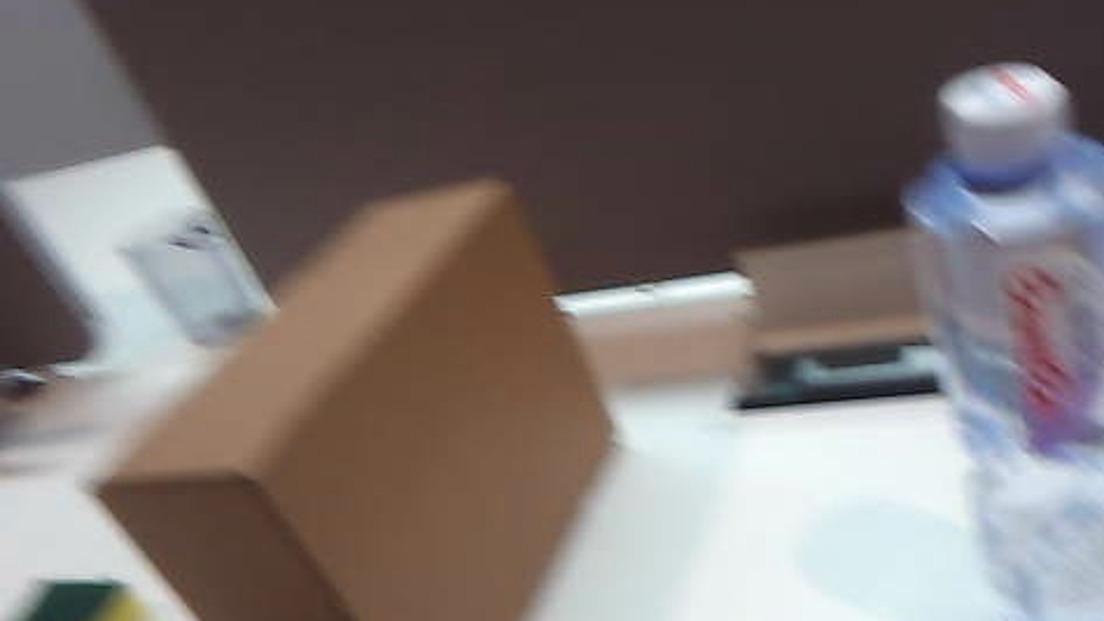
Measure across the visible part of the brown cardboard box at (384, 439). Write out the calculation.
True size: about 18.1 cm
Endpoints: (261, 326), (536, 580)
Size in the image = sqrt((536 - 261)^2 + (580 - 326)^2) = 374 px
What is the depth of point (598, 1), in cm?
62.7
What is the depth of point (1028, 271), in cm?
31.1
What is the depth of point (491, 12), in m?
0.65
